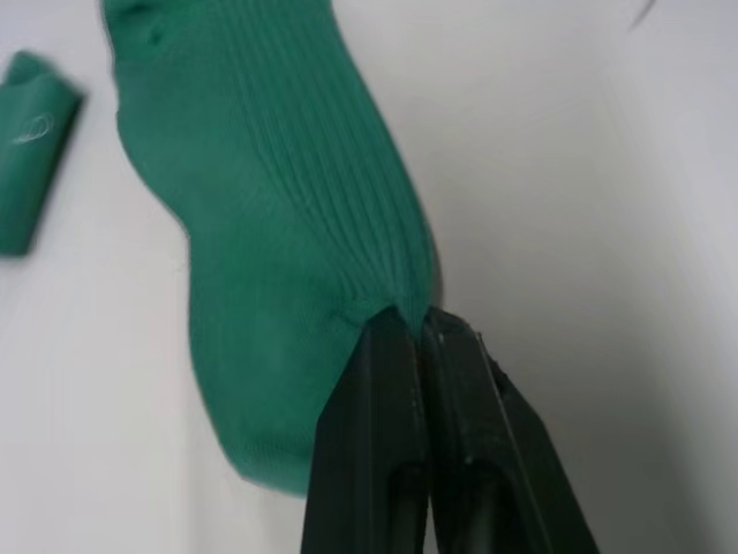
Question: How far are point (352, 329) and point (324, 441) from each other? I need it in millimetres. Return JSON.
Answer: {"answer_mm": 33}

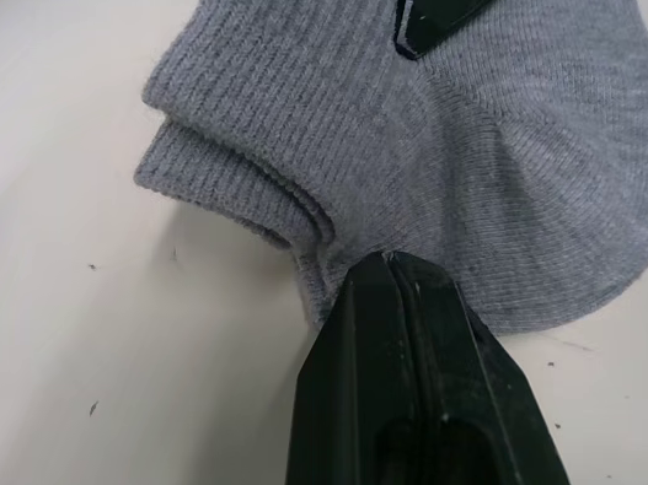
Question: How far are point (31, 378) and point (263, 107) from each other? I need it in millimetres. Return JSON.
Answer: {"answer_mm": 78}

